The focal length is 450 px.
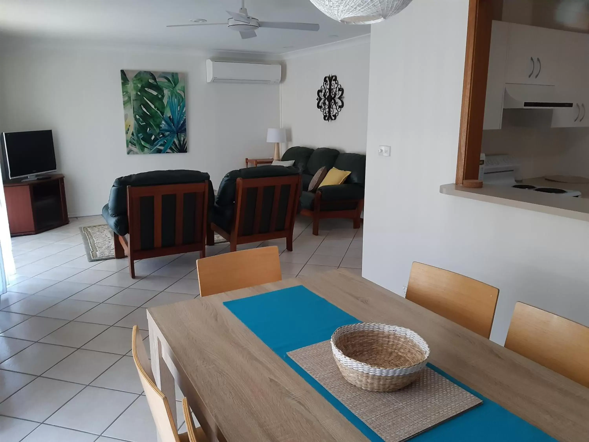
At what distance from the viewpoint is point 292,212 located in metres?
4.58

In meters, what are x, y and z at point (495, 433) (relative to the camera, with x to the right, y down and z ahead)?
(0.46, 0.49, 1.03)

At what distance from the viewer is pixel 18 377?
8.15ft

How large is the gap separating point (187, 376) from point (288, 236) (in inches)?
136

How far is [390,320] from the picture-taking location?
159cm

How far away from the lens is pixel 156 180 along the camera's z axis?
3713mm

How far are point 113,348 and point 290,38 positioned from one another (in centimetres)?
450

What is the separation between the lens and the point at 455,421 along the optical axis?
1073 millimetres

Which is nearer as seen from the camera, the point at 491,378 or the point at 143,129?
the point at 491,378

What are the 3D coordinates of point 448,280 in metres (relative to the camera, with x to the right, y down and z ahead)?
(0.62, 0.24, 1.81)

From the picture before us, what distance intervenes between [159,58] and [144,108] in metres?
0.78

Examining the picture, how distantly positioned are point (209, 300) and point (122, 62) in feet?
18.5

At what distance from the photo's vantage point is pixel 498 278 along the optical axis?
2.51 m

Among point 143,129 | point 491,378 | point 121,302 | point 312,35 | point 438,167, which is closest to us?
point 491,378

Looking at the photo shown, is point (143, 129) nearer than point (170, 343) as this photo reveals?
No

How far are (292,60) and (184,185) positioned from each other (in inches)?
170

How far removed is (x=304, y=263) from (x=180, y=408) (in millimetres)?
2305

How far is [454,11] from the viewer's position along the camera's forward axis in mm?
2602

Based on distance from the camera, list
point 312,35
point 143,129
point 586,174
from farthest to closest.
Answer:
point 143,129 → point 312,35 → point 586,174

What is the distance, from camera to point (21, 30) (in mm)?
5215

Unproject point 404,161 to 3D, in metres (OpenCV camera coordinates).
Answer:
(0.75, -0.41, 3.06)

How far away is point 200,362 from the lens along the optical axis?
132 centimetres

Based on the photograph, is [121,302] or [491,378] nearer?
[491,378]
